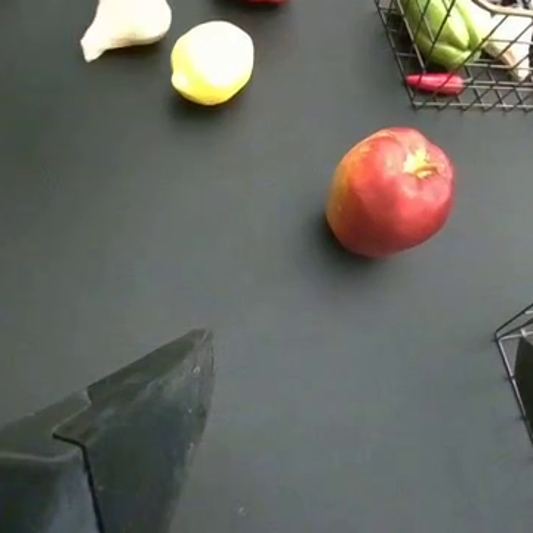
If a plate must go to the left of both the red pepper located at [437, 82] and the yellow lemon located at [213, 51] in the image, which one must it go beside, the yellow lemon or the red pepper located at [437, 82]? the yellow lemon
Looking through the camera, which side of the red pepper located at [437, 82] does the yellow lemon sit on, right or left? left
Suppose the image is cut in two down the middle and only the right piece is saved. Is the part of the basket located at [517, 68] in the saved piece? yes
